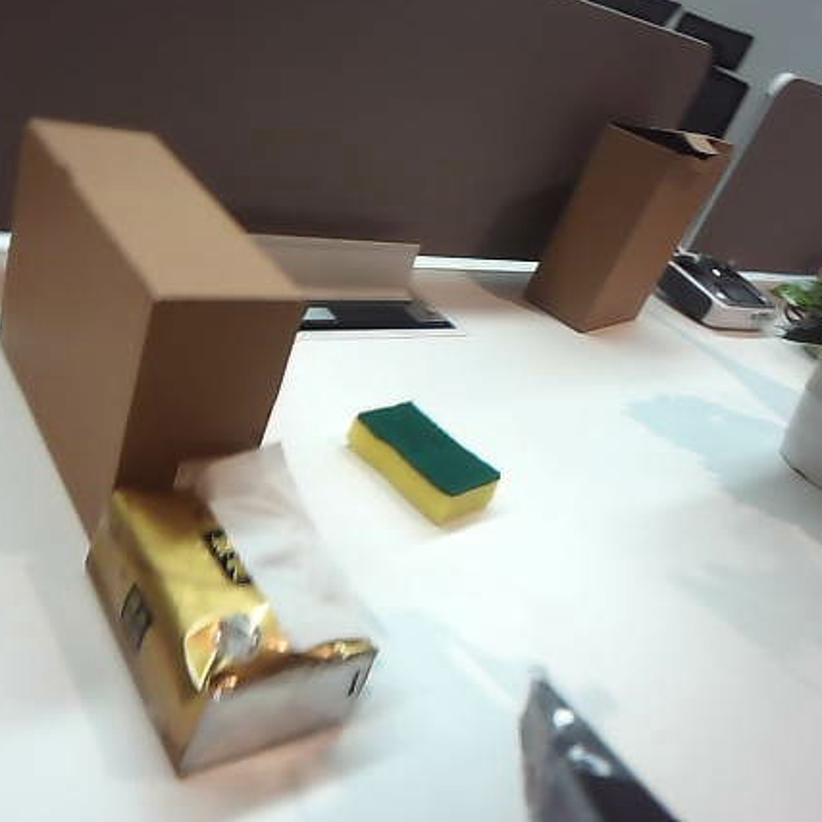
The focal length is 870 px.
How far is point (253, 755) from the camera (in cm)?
42.7
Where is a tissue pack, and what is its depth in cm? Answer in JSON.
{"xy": [228, 686], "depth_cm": 39.0}
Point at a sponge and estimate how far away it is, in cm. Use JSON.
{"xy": [428, 466], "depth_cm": 65.3}
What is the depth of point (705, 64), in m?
1.144
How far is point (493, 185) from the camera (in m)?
1.073
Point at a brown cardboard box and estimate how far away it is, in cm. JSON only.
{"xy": [647, 181], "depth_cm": 101.1}
